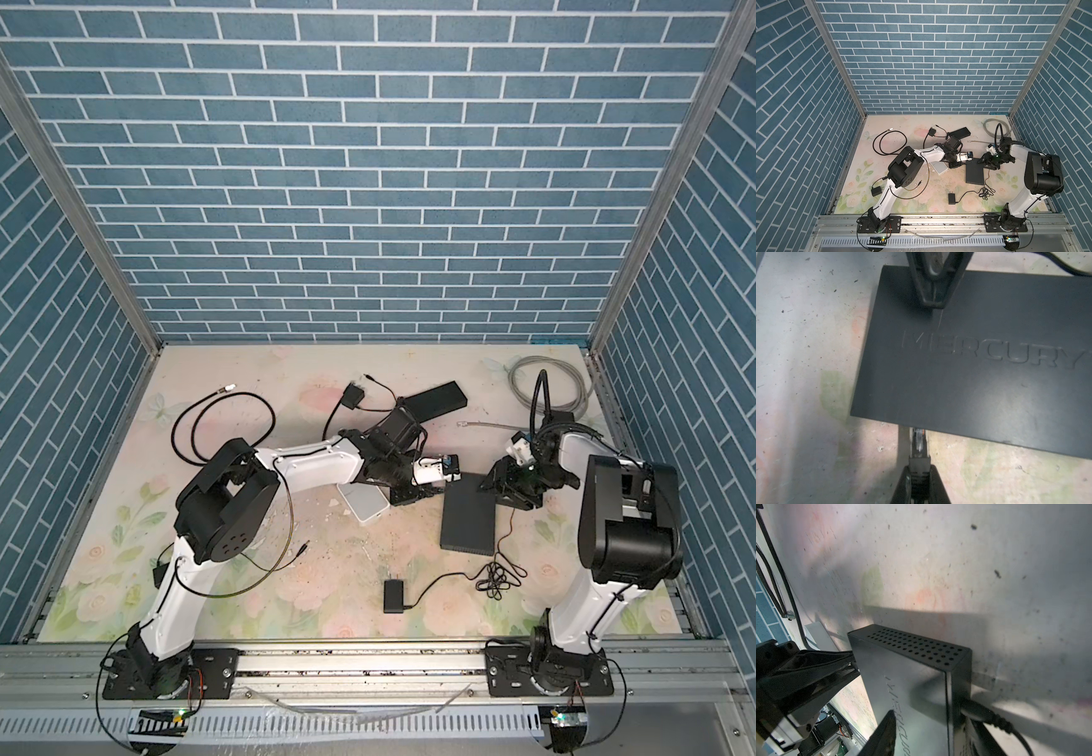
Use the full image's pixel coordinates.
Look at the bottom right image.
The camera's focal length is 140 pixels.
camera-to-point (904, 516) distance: 8.0 centimetres
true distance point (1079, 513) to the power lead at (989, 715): 8.3 centimetres
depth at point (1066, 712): 6.2 centimetres
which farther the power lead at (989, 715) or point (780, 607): point (780, 607)
